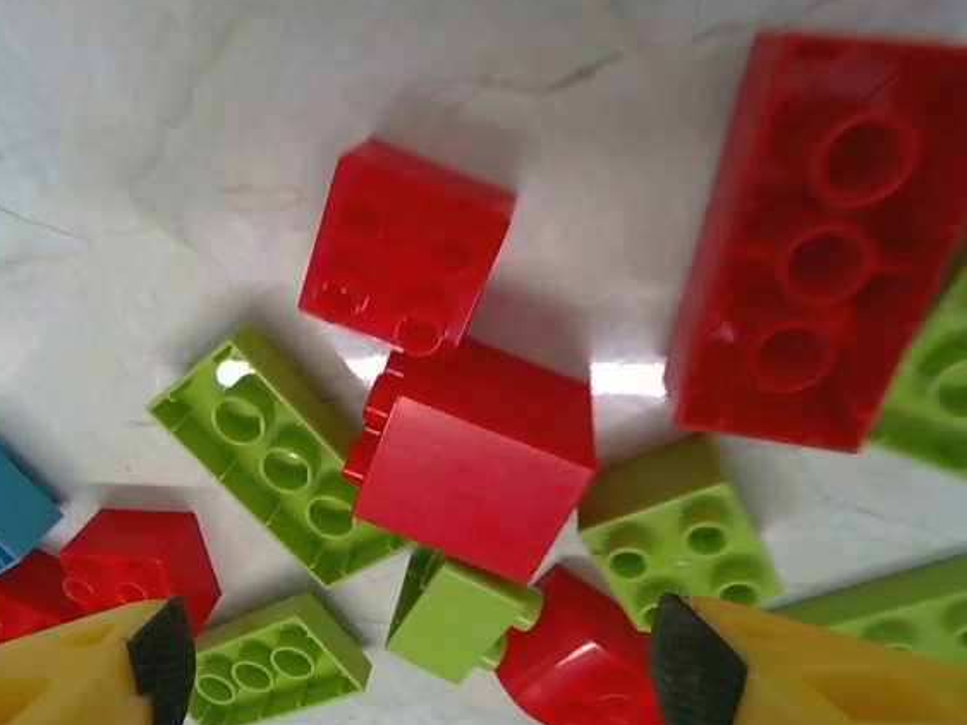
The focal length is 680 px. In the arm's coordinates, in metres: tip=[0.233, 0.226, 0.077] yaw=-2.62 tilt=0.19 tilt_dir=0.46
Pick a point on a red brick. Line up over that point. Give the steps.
Red brick: at (473, 457)
Where the gripper would land: (457, 479)
Offset right in the picture ~ 0.003 m
Offset up in the picture ~ 0.005 m
Picture right, in the arm's axes = (cos(yaw), sin(yaw)) = (cos(-2.62), sin(-2.62)) = (-0.867, -0.498)
Picture up, in the arm's axes = (-sin(yaw), cos(yaw)) = (0.498, -0.867)
Move = offset right * picture right + offset up * picture up = 0.003 * (-0.867, -0.498) + 0.005 * (0.498, -0.867) = (0.000, -0.006) m
New position = tip + move = (0.233, 0.226) + (0.000, -0.006) = (0.233, 0.220) m
Distance to move = sqrt(0.000**2 + (-0.006)**2) = 0.006 m
Lined up already (within 0.02 m)? 0.006 < 0.02, so yes
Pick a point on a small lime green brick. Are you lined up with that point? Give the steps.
Small lime green brick: at (461, 617)
Where the gripper would land: (457, 479)
Offset right in the picture ~ 0.002 m
Offset up in the picture ~ -0.035 m
Picture right, in the arm's axes = (cos(yaw), sin(yaw)) = (cos(-2.62), sin(-2.62)) = (-0.867, -0.498)
Picture up, in the arm's axes = (-sin(yaw), cos(yaw)) = (0.498, -0.867)
Move = offset right * picture right + offset up * picture up = 0.002 * (-0.867, -0.498) + (-0.035) * (0.498, -0.867) = (-0.019, 0.029) m
New position = tip + move = (0.233, 0.226) + (-0.019, 0.029) = (0.214, 0.255) m
Distance to move = sqrt((-0.019)**2 + 0.029**2) = 0.035 m
Lined up (within 0.02 m)? 0.035 >= 0.02, so no
